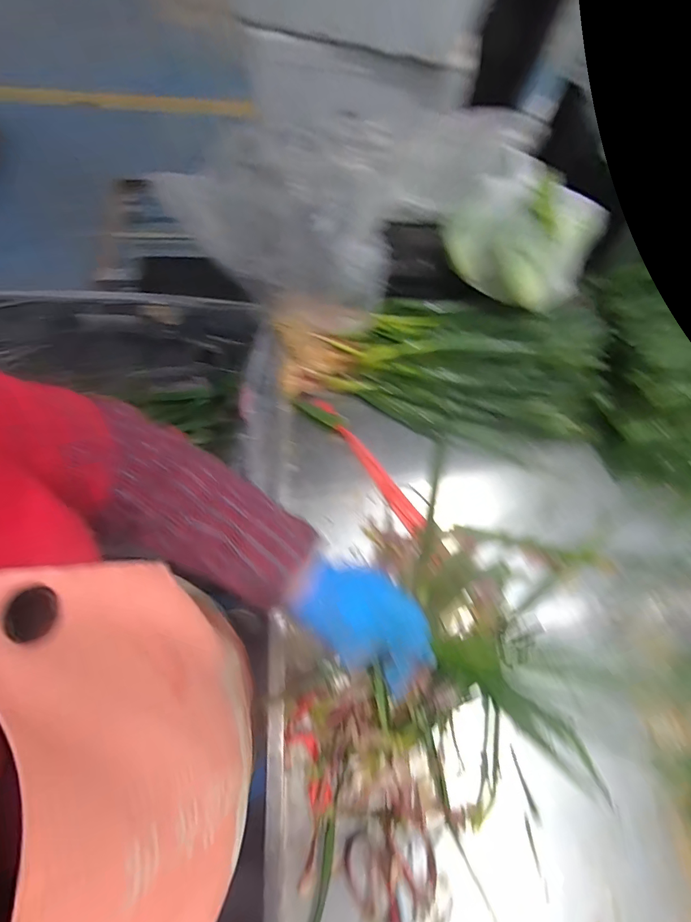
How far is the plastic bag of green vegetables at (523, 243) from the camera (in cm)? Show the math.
Edges: (459, 206), (576, 291)
Physical size ≈ 22.0 cm
Apparent size = sqrt((576 - 459)^2 + (291 - 206)^2) = 145 px
Focal length ≈ 400 px
Depth = focal length * physical size / apparent size = 400 * 22.0 / 145 = 60.7 cm
